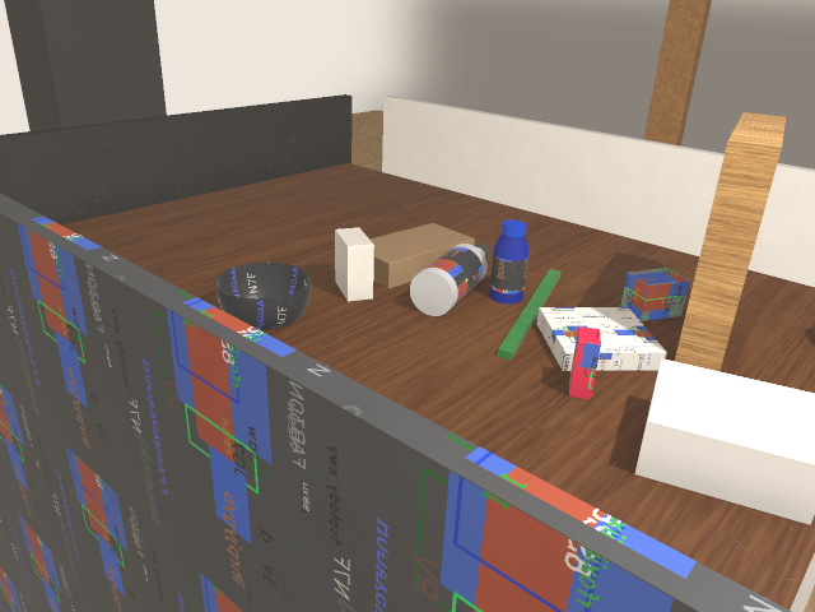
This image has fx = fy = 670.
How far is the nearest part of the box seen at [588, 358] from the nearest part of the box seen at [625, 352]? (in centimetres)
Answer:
1.8 cm.
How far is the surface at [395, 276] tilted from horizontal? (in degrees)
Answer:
90 deg.
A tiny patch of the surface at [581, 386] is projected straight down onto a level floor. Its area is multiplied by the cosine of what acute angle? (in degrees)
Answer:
90 deg.
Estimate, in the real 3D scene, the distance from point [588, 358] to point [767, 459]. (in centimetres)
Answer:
18.6 cm.
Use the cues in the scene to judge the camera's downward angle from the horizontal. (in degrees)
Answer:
25 deg.
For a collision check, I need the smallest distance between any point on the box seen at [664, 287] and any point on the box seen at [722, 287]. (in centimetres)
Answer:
1.2 cm.
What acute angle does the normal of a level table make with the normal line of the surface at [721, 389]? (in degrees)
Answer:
0 deg.
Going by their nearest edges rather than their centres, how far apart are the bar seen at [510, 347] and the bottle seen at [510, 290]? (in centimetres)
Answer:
1.3 cm.
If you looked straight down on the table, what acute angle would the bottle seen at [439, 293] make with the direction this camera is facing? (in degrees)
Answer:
26 deg.
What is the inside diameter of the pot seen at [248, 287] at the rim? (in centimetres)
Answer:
10.9 cm.
